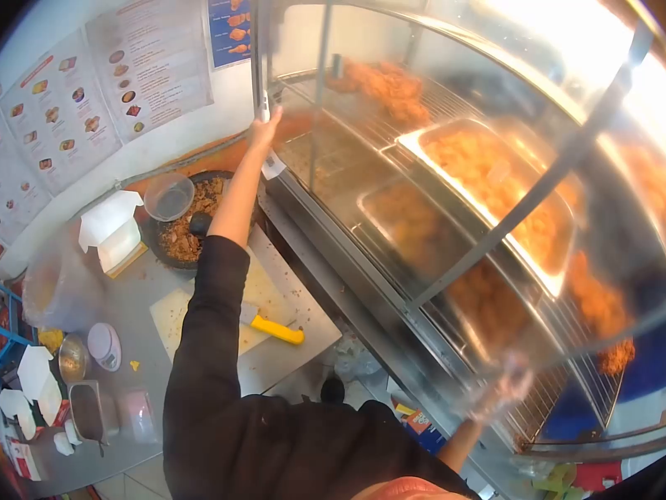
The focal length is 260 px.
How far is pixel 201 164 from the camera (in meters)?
0.75

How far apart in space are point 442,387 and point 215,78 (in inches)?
41.59

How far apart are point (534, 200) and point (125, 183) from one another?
95.8 centimetres

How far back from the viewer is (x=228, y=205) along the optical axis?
13.98 inches

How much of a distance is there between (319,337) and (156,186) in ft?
2.31

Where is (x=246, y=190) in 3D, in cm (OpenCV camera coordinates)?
(-13.8, -9.5, 38.5)

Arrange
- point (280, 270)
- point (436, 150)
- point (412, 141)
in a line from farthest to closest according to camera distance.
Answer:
point (280, 270) → point (436, 150) → point (412, 141)

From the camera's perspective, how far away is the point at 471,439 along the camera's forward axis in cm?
29.8

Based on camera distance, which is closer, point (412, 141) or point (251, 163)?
point (412, 141)

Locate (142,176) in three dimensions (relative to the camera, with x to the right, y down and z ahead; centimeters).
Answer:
(-60.6, -24.0, 62.8)

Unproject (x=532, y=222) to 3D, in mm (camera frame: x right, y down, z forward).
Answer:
(377, -56, 374)

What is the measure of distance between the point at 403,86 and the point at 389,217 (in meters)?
0.31

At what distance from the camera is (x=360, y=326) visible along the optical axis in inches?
25.05

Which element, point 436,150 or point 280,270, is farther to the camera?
point 280,270

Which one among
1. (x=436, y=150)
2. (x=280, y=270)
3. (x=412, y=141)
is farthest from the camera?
(x=280, y=270)

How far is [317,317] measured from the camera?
63.7 cm

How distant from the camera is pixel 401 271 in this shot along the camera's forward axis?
53.9cm

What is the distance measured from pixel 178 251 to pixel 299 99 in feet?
1.70

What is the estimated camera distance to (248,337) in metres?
0.57

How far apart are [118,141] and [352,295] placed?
0.81 meters

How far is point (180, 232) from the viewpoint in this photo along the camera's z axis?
0.67 metres

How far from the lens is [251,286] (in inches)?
25.39
